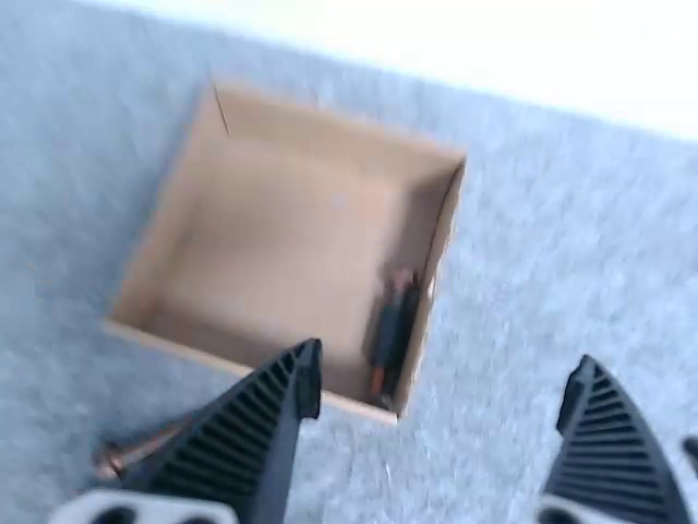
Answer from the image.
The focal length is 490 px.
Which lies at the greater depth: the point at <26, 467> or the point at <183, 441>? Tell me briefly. The point at <26, 467>, I'd say.
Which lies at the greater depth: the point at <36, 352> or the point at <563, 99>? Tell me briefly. The point at <563, 99>, I'd say.
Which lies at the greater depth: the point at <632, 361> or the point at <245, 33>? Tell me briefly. The point at <245, 33>, I'd say.
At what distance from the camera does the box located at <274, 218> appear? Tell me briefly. Close to 12.0 inches.
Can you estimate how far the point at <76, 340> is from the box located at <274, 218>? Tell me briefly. Straight line: 5.2 inches.
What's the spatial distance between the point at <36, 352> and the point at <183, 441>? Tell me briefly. roughly 9.8 inches
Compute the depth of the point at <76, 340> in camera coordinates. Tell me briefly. About 11.2 inches from the camera.
